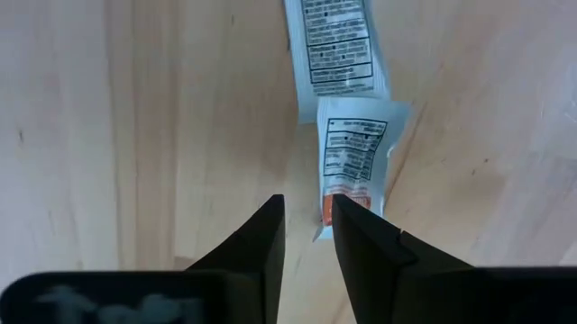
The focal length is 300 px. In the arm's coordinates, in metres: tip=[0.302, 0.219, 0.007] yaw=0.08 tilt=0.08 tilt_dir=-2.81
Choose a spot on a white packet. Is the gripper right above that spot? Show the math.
White packet: pixel (339, 67)
Going straight down, the gripper lands at: (315, 191)
Gap right in the image: about 0.006 m
Gap up in the image: about 0.050 m
Image right, in the arm's axes = (cos(yaw), sin(yaw)) = (cos(0.08), sin(0.08)) = (0.997, 0.080)
Image up, in the arm's axes = (-sin(yaw), cos(yaw)) = (-0.080, 0.997)
Move = gap right * image right + gap up * image up = 0.006 * (0.997, 0.080) + 0.050 * (-0.080, 0.997) = (0.002, 0.050) m
New position = tip + move = (0.302, 0.219) + (0.002, 0.050) = (0.304, 0.269) m
Length of the move = sqrt(0.002^2 + 0.050^2) = 0.050 m
Lined up (within 0.02 m)? 0.050 >= 0.02, so no
